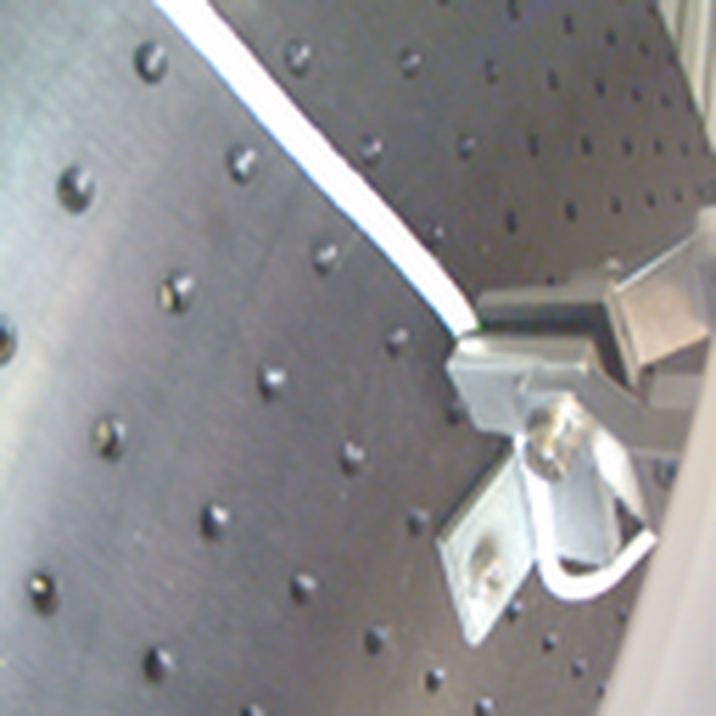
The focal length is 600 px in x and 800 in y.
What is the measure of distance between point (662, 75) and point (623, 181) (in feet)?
0.231

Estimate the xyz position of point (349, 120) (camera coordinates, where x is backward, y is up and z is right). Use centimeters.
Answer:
(-13.3, 4.2, -0.1)

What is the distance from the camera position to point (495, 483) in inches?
6.21

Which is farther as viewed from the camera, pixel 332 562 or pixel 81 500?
pixel 332 562

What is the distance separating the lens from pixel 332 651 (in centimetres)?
13.0

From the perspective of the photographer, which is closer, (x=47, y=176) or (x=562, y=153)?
(x=47, y=176)

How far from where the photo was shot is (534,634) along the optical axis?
17.7 cm

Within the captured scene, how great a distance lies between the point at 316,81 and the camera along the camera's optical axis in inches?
5.02

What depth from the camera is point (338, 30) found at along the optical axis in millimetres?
131

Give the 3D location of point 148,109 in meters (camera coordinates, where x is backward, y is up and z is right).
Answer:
(-0.104, 0.036, -0.039)

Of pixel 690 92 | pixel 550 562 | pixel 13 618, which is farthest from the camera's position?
pixel 690 92

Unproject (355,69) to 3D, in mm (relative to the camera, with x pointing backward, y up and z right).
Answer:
(-134, 52, 0)

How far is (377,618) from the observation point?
0.451ft

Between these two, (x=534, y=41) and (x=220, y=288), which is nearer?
(x=220, y=288)

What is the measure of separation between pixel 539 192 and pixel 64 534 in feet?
0.496

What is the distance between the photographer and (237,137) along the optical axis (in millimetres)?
116

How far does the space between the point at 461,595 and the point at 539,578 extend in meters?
0.040

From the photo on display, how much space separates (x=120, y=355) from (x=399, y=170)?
7.5 centimetres

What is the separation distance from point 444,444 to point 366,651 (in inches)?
1.73

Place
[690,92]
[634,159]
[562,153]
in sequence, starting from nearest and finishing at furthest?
[562,153] → [634,159] → [690,92]

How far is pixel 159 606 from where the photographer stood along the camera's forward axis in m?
0.105

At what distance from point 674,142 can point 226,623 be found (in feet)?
0.833

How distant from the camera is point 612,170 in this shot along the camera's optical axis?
210 millimetres
